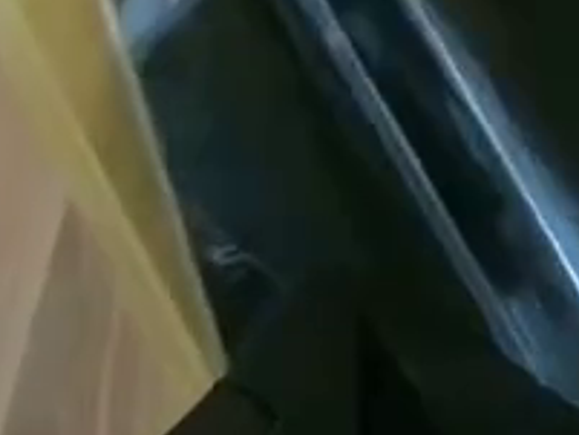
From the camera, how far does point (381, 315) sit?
0.296ft

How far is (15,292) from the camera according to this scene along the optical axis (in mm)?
215

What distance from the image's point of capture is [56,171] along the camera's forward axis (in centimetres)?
22.3

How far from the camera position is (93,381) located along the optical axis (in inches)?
8.52

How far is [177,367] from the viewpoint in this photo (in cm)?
22.3

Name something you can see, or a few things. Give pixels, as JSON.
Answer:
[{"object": "case", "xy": [200, 165]}]

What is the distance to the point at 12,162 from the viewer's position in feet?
0.722
